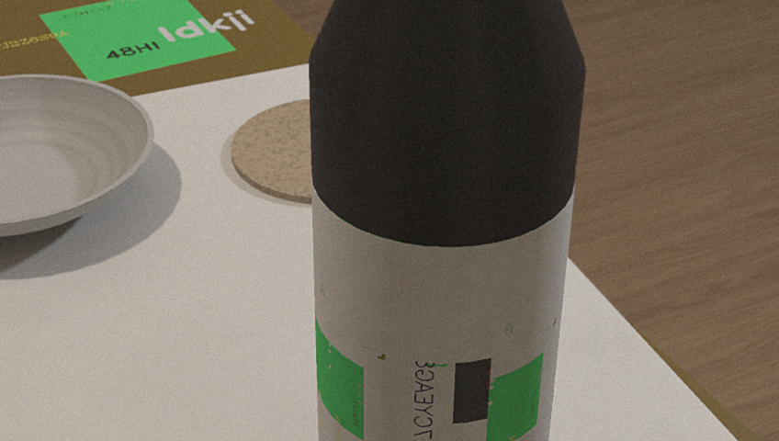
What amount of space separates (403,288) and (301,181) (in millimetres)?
296

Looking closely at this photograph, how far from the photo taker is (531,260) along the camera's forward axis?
1.222 feet

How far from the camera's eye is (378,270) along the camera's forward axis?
369mm

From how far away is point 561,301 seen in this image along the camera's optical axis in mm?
404

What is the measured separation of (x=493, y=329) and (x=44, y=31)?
1.663 feet

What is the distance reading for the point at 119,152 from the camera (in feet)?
2.18

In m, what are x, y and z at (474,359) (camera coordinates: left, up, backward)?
(-0.024, -0.039, -0.383)

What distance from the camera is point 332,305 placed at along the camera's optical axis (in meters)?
0.39

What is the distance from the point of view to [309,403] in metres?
0.53

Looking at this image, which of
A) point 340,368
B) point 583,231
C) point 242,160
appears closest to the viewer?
point 340,368

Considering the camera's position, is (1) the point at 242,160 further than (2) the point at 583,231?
No

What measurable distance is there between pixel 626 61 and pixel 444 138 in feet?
6.50

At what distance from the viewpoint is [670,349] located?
163.8 centimetres

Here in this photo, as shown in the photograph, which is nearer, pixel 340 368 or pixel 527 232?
pixel 527 232

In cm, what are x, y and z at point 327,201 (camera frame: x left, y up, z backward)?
(1.7, 0.5, -37.4)

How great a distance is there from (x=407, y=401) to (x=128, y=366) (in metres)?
0.19

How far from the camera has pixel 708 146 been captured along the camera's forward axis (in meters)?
2.04

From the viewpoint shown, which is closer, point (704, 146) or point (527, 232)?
point (527, 232)

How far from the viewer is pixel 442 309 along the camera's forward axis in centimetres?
37.1

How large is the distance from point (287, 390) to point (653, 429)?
0.14 metres

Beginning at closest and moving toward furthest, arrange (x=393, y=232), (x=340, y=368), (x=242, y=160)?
(x=393, y=232) → (x=340, y=368) → (x=242, y=160)

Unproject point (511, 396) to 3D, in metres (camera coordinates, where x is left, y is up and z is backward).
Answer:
(-0.036, -0.052, -0.397)

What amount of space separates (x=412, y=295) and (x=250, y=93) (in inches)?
15.37
